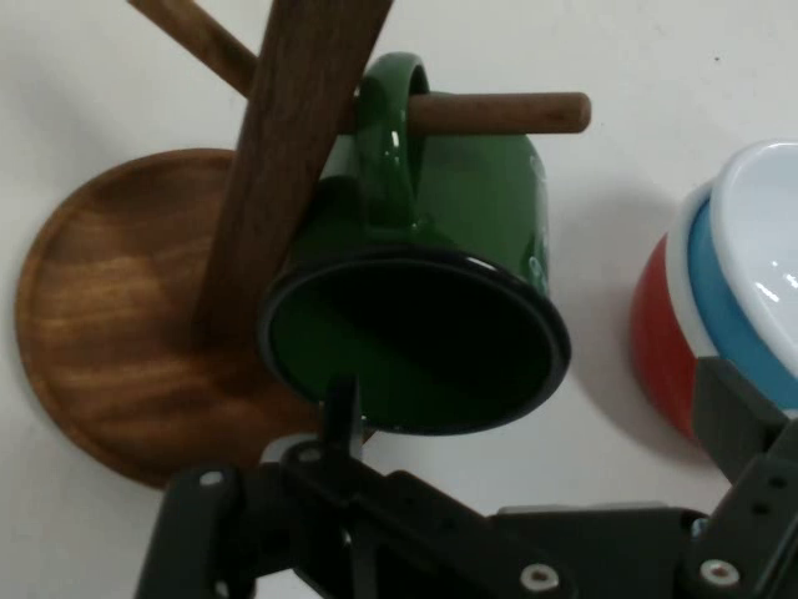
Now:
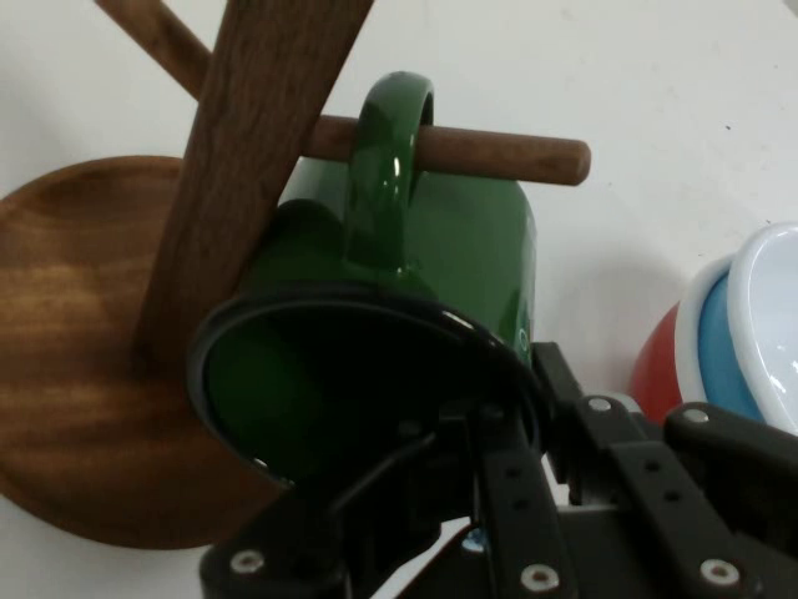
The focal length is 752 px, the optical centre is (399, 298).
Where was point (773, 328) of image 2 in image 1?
[761, 243]
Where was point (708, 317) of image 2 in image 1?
[696, 238]
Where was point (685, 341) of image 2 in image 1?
[676, 262]
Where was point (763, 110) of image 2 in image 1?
[748, 37]
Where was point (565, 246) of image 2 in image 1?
[565, 189]
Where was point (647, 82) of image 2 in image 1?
[632, 24]
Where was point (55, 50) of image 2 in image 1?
[86, 62]
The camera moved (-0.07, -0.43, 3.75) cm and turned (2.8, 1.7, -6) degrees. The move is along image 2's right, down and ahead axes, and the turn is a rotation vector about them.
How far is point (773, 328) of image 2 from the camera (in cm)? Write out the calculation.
Same point in image 1: (761, 243)
Lens distortion: small
Without the rotation = (761, 243) rotated by (-2.8, -1.7, 6) degrees = (735, 317)
Shift in x = 735 - 773 = -38 px
Pixels from centre = 735 - 399 = 336 px
Depth = (focal length * move right - pixels from centre * move ahead) / shift = (752 * (-0.07) - 336 * 3.75) / (-38) = (-52.64 - 1260) / (-38) = -1312.64 / (-38) = 34.5 cm
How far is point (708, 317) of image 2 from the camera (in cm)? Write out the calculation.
Same point in image 1: (696, 238)
Lens distortion: small
Without the rotation = (696, 238) rotated by (-2.8, -1.7, 6) degrees = (673, 305)
Shift in x = 673 - 708 = -35 px
Pixels from centre = 673 - 399 = 274 px
Depth = (focal length * move right - pixels from centre * move ahead) / shift = (752 * (-0.07) - 274 * 3.75) / (-35) = (-52.64 - 1027.5) / (-35) = -1080.14 / (-35) = 30.9 cm
